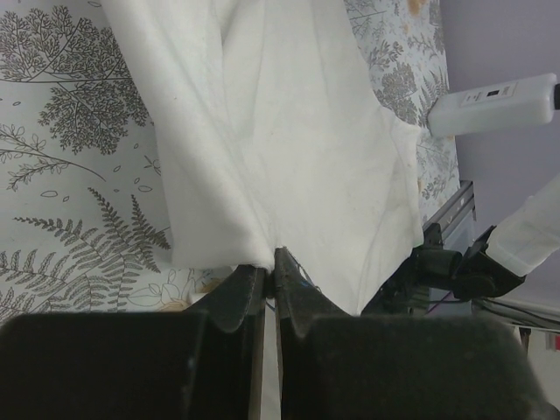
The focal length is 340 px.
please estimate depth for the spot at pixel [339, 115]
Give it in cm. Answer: The spot at pixel [339, 115] sits about 39.7 cm away.
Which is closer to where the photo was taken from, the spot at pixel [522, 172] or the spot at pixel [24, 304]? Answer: The spot at pixel [24, 304] sits closer.
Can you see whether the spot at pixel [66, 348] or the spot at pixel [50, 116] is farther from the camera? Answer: The spot at pixel [50, 116] is deeper.
